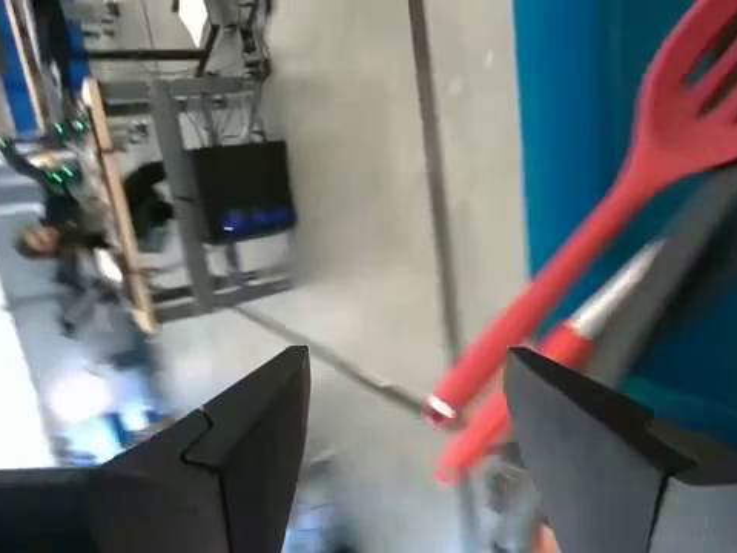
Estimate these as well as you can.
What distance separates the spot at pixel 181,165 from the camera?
About 2.42 m
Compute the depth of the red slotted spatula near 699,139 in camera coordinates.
About 0.20 m
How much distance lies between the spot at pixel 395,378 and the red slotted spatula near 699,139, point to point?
About 2.13 m
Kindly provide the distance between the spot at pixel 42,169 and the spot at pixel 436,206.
About 2.31 m
